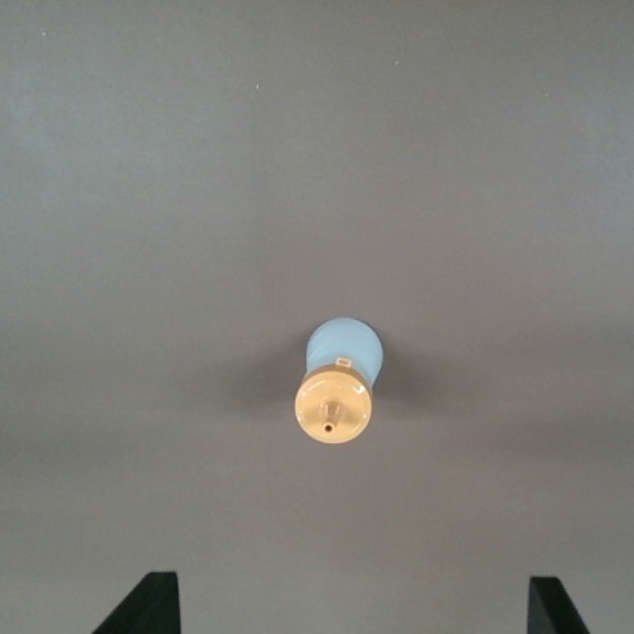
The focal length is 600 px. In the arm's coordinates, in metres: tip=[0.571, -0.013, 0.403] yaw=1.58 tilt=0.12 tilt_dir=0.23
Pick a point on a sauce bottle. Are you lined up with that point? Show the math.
Sauce bottle: at (336, 390)
Spot straight below the gripper: (369, 343)
Error right in the image ≈ -0.022 m
Error up in the image ≈ -0.011 m
Image right, in the arm's axes = (cos(yaw), sin(yaw)) = (cos(1.58), sin(1.58)) = (-0.009, 1.000)
Image up, in the arm's axes = (-sin(yaw), cos(yaw)) = (-1.000, -0.009)
Move = error right × image right + error up × image up = -0.022 × (-0.009, 1.000) + (-0.011) × (-1.000, -0.009) = (0.011, -0.022) m
Goal = tip + move = (0.571, -0.013) + (0.011, -0.022) = (0.582, -0.035) m
Length of the move = √(0.011² + (-0.022)²) = 0.025 m
Lined up (within 0.02 m)? 0.025 ≥ 0.02, so no
